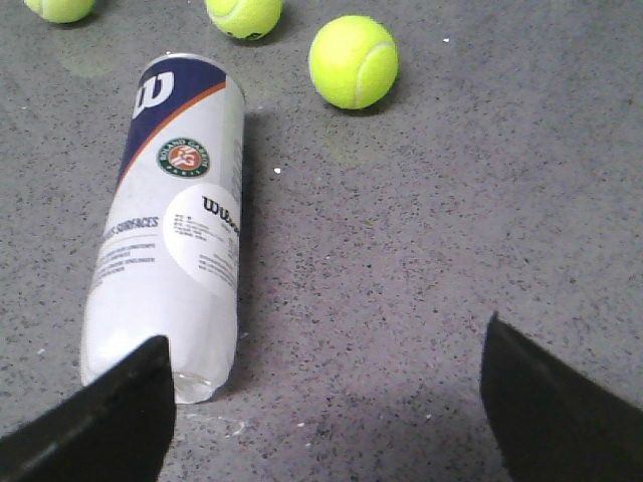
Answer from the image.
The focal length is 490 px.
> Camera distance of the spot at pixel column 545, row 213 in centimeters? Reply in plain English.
Somewhere near 32.4 cm.
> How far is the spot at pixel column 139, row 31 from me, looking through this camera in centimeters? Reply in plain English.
Looks like 47.8 cm.
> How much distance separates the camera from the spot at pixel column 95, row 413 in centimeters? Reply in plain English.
It's about 8.1 cm away.
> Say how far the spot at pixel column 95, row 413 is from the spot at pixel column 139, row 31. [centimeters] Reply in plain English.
About 47.3 cm.
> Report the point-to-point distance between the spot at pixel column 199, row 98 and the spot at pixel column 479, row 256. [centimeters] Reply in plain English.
About 19.8 cm.
